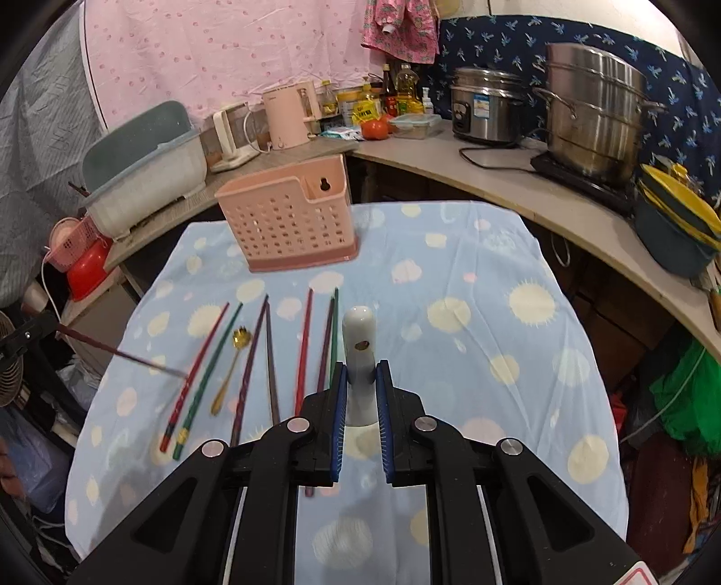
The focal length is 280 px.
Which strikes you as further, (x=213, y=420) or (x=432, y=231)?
(x=432, y=231)

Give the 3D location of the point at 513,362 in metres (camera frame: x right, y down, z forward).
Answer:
(0.155, 0.061, 0.254)

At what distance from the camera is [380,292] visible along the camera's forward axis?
356 mm

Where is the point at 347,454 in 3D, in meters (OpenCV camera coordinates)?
(-0.014, 0.135, 0.222)

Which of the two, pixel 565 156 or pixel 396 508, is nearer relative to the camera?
pixel 396 508

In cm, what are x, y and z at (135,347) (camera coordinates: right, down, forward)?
(-38.0, 7.4, 34.9)

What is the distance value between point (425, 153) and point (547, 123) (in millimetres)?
355

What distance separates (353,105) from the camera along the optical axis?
2.871 ft

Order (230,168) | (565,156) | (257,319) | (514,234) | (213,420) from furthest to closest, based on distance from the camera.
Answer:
(230,168)
(565,156)
(514,234)
(257,319)
(213,420)

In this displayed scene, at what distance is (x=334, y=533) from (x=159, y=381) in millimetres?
298

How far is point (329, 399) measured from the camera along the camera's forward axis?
0.087 m

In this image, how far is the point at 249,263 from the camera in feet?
1.427

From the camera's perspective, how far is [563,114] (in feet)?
1.255

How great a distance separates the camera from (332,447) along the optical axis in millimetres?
67

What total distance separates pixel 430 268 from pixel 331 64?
1.108 m

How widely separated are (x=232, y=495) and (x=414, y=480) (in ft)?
0.157

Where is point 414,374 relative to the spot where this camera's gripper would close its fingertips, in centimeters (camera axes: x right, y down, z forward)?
(5.0, 3.4, 14.0)

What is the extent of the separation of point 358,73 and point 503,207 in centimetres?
101.3

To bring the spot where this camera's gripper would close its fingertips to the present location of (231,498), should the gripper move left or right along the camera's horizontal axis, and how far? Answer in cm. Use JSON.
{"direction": "left", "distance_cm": 3.5}

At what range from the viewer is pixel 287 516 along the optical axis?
0.043 metres

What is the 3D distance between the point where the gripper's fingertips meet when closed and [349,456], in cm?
13.6

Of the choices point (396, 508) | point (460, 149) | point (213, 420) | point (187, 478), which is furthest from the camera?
point (460, 149)

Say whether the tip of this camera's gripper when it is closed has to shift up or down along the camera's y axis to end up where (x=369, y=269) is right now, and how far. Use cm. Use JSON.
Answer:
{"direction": "up", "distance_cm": 8.3}

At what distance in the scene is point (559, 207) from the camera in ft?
1.401

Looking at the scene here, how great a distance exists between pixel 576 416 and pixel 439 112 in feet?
4.537

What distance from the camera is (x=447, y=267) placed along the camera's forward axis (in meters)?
0.367

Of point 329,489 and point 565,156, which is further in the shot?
point 565,156
